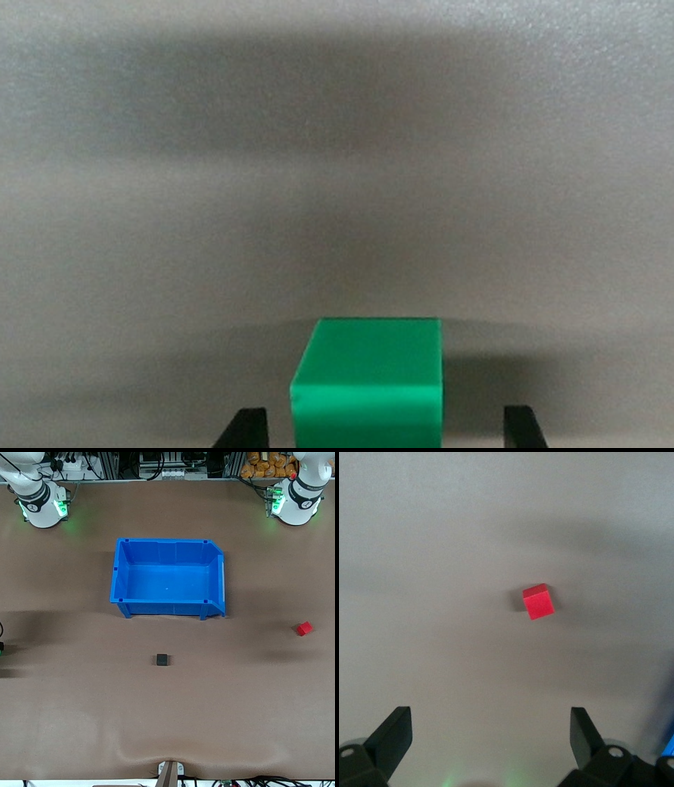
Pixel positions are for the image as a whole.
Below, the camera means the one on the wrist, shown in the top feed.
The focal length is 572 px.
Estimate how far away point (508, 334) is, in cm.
15.8
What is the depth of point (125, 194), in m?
0.148
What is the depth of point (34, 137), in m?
0.143
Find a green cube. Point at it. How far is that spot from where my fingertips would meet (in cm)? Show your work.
Where the fingertips would meet: at (385, 429), depth ≈ 16.4 cm
Green cube: at (368, 432), depth ≈ 13.0 cm
Ahead = object depth - fingertip depth = 13.0 - 16.4 = -3.4 cm
Right of the fingertips ≈ -0.2 cm
Down from the fingertips ≈ -1.2 cm
Straight-line distance = √(ahead² + right² + down²) = √((-3.4)² + (-0.2)² + (-1.2)²) = 3.6 cm
